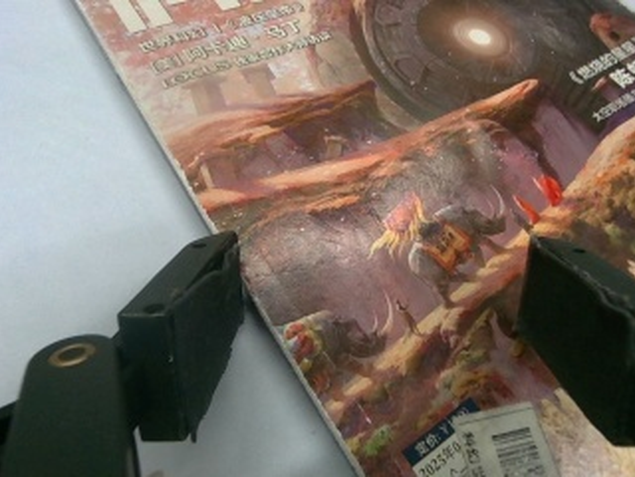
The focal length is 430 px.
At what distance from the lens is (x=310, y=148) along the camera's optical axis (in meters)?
0.126

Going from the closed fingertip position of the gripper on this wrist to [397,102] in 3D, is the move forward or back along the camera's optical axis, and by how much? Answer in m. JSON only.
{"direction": "forward", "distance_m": 0.027}

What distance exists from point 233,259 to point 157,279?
16 mm

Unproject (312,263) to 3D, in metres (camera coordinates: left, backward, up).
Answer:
(0.001, -0.109, -0.006)

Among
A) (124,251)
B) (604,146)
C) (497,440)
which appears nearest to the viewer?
(497,440)

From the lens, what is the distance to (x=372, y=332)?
0.101 metres

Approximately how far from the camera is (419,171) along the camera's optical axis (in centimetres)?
12.5

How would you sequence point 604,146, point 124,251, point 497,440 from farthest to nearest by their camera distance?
point 604,146 > point 124,251 > point 497,440

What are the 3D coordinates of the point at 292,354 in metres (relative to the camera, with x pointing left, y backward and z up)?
(0.006, -0.098, -0.026)

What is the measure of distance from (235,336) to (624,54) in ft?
0.573

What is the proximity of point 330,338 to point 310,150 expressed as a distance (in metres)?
0.056

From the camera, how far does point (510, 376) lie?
0.098m

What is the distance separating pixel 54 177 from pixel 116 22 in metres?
0.059

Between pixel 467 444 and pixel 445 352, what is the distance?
2.0 cm

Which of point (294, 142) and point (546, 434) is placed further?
point (294, 142)

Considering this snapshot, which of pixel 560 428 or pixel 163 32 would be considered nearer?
pixel 560 428

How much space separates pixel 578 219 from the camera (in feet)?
0.398

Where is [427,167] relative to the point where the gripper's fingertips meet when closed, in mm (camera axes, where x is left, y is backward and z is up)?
(-16, -15, 28)

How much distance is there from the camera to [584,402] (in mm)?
71

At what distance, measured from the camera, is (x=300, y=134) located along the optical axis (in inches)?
5.06

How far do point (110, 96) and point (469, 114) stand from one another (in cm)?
11.5

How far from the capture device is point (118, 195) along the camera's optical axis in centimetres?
12.0

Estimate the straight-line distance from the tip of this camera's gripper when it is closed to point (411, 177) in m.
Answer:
0.029

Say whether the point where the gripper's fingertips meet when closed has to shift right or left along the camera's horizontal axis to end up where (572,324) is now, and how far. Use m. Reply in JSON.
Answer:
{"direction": "right", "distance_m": 0.029}

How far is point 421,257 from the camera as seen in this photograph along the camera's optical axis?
0.111 m

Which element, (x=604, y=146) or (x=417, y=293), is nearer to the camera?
(x=417, y=293)

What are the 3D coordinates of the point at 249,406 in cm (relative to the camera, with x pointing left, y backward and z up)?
(1.5, -9.7, -3.7)
